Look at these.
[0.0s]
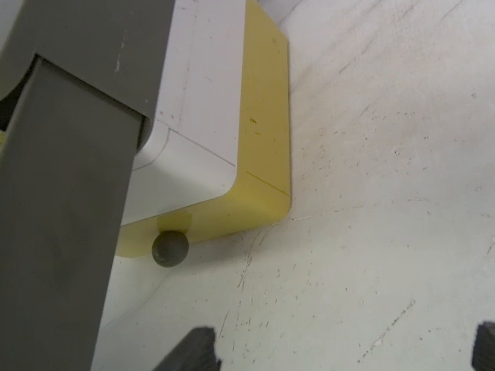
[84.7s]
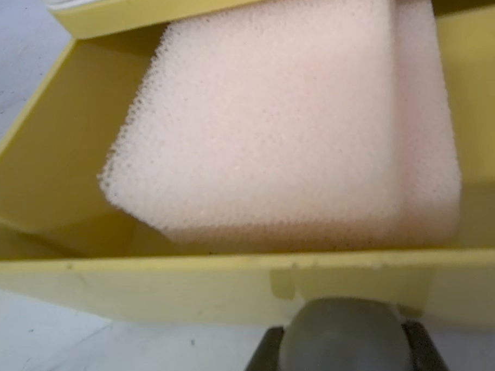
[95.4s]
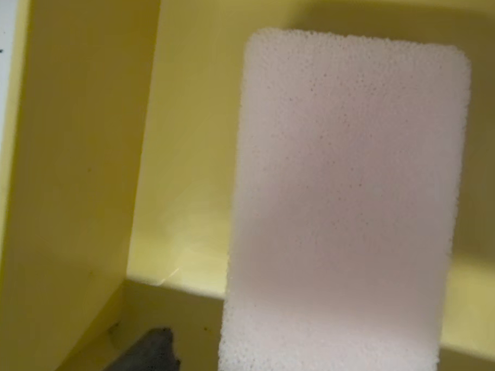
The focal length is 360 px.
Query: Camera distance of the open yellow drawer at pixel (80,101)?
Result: 12.6 cm.
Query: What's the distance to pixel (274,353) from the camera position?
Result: 12.7 cm.
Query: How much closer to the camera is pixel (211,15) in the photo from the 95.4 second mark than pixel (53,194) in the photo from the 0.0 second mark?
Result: 3.4 cm.
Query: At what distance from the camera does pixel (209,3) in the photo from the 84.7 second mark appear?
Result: 10.3 cm.
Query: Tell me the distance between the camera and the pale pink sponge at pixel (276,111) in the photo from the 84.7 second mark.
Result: 8.6 cm.
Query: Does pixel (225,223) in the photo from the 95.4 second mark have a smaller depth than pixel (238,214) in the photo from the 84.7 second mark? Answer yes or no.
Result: No.
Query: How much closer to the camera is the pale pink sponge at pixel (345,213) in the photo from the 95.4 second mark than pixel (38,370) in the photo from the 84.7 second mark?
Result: 5.0 cm.
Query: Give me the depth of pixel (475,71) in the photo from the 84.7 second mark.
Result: 12.6 cm.
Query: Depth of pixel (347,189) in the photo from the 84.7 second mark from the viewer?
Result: 7.4 cm.
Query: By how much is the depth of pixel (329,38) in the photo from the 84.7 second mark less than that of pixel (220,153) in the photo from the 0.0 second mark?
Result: 17.9 cm.
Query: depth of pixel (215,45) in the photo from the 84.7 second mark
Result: 10.4 cm.
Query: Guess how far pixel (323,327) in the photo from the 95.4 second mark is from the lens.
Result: 12.0 cm.
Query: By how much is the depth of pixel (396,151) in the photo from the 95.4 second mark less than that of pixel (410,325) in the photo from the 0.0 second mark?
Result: 13.2 cm.
